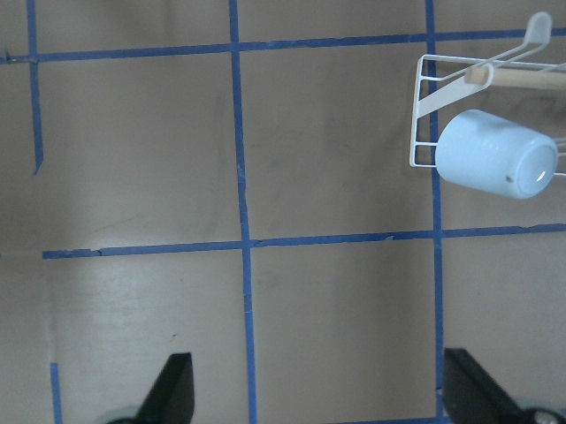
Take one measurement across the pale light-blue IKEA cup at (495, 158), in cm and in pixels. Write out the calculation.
True span: about 6.5 cm
Edges: (486, 191), (507, 120)
Span in pixels = sqrt((507 - 486)^2 + (191 - 120)^2) = 74 px
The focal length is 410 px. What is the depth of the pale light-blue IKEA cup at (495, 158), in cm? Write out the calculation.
Depth = focal length * true span / span in pixels = 410 * 6.5 / 74 = 36.0 cm
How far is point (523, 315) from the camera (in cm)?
51.8
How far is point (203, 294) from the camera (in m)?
0.511
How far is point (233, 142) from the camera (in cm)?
50.1
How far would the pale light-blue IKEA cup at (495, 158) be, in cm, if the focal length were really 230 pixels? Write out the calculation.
Depth = focal length * true span / span in pixels = 230 * 6.5 / 74 = 20.2 cm
